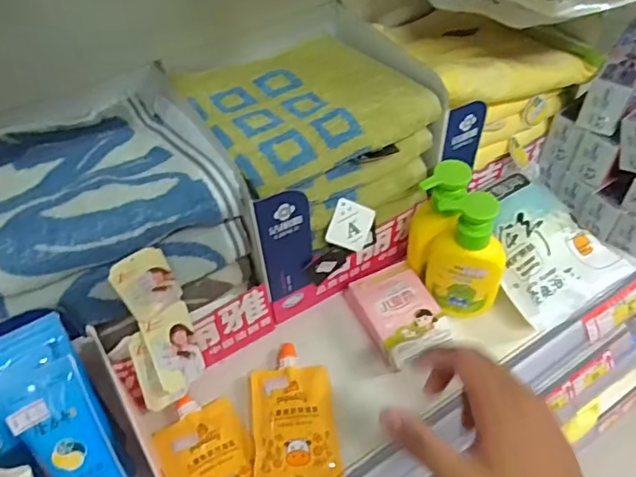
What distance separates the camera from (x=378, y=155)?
1.508 feet

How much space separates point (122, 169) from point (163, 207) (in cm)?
7.7

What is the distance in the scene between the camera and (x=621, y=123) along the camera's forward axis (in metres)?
0.524

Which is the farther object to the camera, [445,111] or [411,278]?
[411,278]

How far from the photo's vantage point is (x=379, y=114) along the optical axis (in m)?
0.445

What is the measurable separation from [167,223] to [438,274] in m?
0.258

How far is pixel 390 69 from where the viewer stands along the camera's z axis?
495 mm

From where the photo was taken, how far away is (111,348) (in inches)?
16.88

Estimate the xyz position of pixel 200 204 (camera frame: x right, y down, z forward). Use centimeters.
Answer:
(-8.4, -2.4, 38.8)

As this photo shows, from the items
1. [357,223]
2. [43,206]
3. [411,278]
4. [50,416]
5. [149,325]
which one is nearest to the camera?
[50,416]

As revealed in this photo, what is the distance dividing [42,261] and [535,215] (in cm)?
44.3

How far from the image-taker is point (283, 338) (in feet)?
1.758

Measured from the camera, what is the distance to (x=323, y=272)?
0.524 metres

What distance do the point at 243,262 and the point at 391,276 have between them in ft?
0.500

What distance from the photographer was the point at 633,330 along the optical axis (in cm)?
86.3

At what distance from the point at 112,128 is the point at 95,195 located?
0.442 ft

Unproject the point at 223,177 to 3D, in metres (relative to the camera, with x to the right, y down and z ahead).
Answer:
(-0.070, -0.045, 0.399)

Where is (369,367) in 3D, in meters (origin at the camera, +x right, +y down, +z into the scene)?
(0.049, 0.124, 0.515)

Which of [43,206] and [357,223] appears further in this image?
[357,223]

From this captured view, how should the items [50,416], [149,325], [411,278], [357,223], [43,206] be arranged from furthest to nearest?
1. [411,278]
2. [357,223]
3. [149,325]
4. [43,206]
5. [50,416]

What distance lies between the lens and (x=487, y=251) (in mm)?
476

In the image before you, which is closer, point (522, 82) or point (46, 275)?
point (46, 275)

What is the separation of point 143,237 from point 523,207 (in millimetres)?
373
